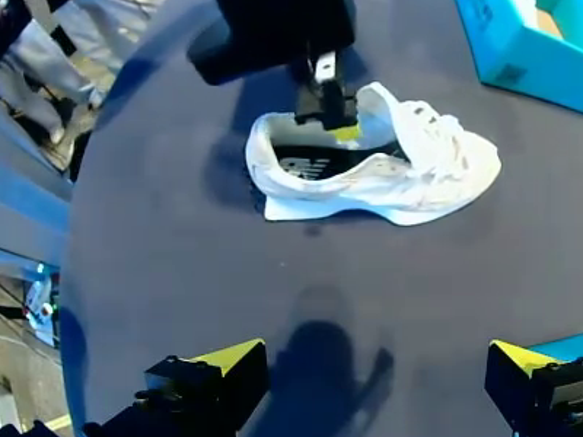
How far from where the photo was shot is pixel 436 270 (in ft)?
1.04

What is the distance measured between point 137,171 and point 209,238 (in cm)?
16.0

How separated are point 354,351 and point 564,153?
1.482 feet

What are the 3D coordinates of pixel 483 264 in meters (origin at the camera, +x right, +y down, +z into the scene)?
(0.227, 0.055, 0.313)

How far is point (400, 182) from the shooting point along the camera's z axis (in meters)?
0.28

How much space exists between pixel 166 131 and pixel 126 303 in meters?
0.24

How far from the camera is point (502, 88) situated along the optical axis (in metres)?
0.39

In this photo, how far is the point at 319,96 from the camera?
0.17 meters

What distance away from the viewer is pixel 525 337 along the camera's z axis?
27.8 centimetres

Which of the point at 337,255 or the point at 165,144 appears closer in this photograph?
the point at 337,255

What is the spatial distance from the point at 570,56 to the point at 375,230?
40.1cm

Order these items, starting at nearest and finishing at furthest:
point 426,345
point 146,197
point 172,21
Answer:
point 426,345
point 146,197
point 172,21

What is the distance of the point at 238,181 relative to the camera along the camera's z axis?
37.6 cm

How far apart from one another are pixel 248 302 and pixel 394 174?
0.21m

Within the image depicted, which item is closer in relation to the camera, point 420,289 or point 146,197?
point 420,289

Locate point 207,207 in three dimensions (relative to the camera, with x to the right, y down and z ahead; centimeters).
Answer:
(-10.5, -1.4, 37.1)

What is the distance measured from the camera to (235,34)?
0.16m

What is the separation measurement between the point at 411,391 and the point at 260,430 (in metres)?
0.18

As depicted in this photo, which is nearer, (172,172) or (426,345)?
(426,345)

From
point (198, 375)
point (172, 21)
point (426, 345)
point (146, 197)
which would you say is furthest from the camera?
point (172, 21)

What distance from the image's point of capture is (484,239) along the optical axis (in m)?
0.32

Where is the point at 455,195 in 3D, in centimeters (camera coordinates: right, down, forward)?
(17.3, -2.6, 29.3)

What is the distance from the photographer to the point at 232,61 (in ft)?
0.57
